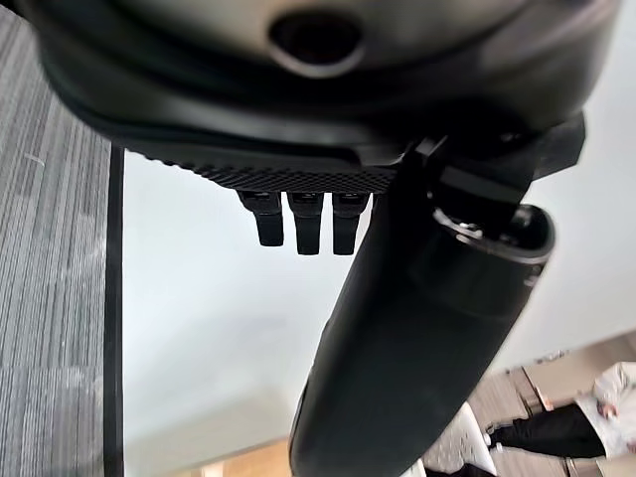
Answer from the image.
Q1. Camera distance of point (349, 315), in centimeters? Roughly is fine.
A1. 8 cm

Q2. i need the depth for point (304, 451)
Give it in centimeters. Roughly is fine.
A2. 11 cm

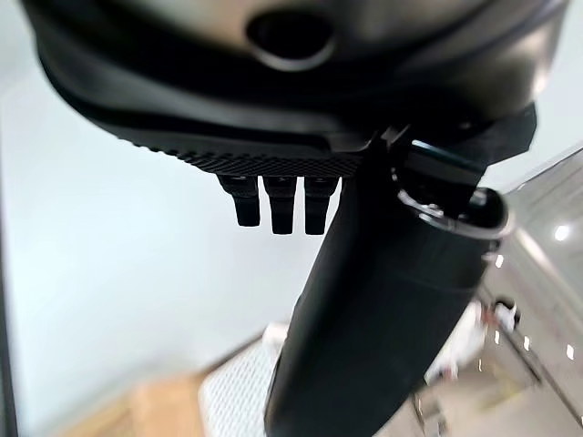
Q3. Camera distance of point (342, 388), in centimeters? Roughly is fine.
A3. 9 cm

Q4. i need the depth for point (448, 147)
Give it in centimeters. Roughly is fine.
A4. 6 cm

